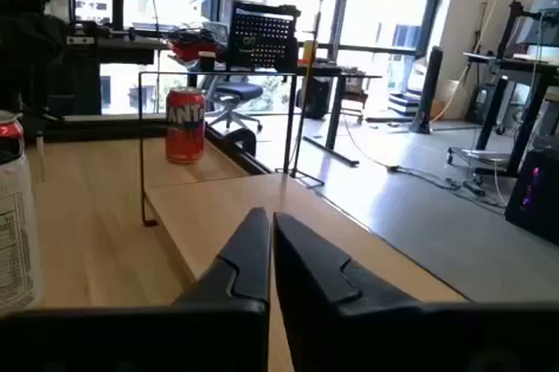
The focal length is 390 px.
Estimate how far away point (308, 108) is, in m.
4.08
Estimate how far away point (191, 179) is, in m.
0.60
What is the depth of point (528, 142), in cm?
306.3
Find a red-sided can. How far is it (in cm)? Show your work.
Location: (184, 145)
Edge pixels: (185, 88), (185, 162)
Span in pixels = 162 - 88 = 74 px
Physical span ≈ 12.4 cm
Depth = focal length × physical span / span in pixels = 390 × 12.4 / 74 = 65.4 cm
